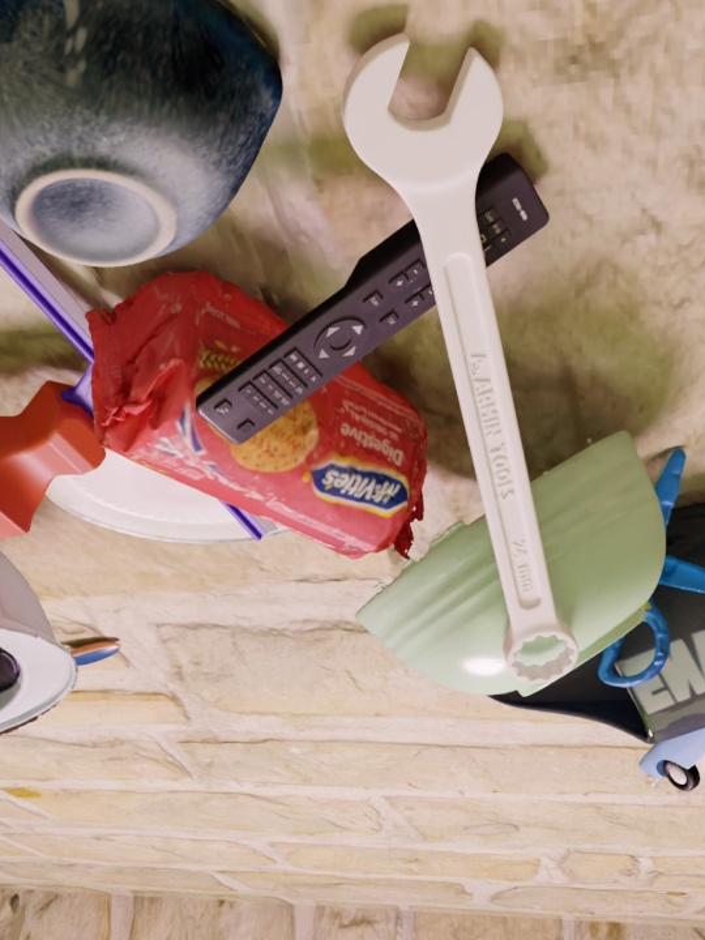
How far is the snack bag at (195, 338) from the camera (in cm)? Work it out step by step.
Opposite edges: (87, 320), (426, 471)
True size ≈ 15.6 cm
Size in the image = √((426 - 87)² + (471 - 320)²) = 371 px
Focal length ≈ 1200 px
Depth = focal length · true size / size in the image = 1200 · 15.6 / 371 = 50.5 cm
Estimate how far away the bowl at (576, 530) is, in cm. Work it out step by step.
Opposite edges: (385, 647), (652, 481)
True size ≈ 14.5 cm
Size in the image = √((652 - 385)² + (647 - 481)²) = 314 px
Depth = focal length · true size / size in the image = 1200 · 14.5 / 314 = 55.4 cm
